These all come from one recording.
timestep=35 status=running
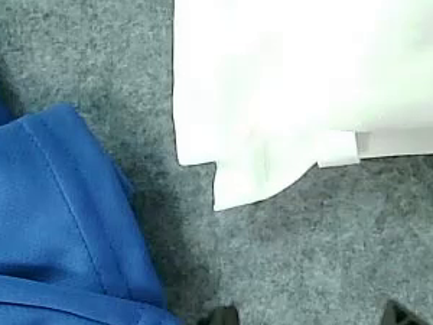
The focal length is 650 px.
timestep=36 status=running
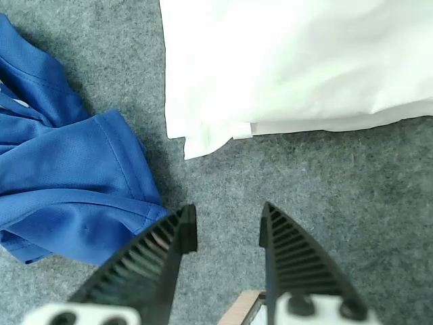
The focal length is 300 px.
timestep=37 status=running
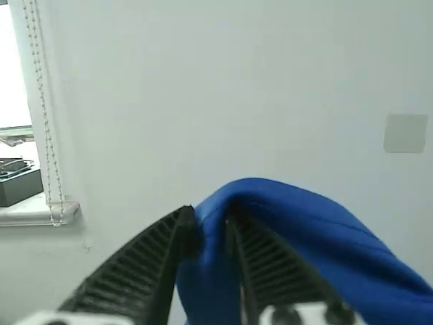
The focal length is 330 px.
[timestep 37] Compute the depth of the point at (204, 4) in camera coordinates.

49.2 cm.

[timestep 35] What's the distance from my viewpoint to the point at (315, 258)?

22.3 cm.

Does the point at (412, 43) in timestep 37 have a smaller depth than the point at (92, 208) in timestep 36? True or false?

False.

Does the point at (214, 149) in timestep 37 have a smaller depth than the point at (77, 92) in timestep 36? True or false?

False.

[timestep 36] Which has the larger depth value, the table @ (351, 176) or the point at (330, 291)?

The table @ (351, 176).

